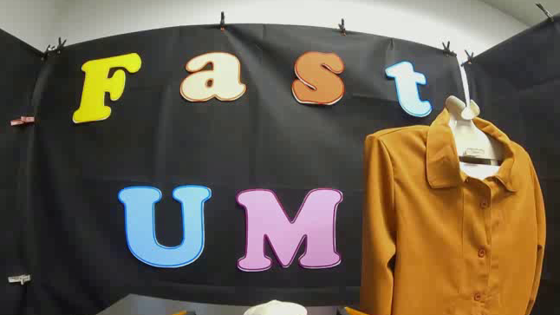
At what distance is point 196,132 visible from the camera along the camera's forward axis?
3.038 feet

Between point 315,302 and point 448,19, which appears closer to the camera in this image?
point 315,302

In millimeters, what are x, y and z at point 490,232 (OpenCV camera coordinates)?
(380, 137, 389)

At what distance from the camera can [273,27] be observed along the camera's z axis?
1056 mm

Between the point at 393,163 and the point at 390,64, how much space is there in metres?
0.870

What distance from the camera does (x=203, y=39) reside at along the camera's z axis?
39.82 inches

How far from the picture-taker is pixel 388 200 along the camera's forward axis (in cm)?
41.3

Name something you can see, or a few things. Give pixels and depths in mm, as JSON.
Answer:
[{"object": "orange shirt", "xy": [452, 244], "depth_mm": 390}]

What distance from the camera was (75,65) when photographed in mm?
930

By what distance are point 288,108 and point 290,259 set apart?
0.596 m

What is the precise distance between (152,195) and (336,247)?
651mm

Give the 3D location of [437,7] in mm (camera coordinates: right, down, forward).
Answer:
(917, -1052, 1249)

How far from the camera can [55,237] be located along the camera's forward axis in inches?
30.29

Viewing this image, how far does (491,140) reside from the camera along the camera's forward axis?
456 mm

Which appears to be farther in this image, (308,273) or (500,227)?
(308,273)

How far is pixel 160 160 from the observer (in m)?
0.886

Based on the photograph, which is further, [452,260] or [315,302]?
[315,302]

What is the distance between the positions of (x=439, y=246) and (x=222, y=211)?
0.670 m
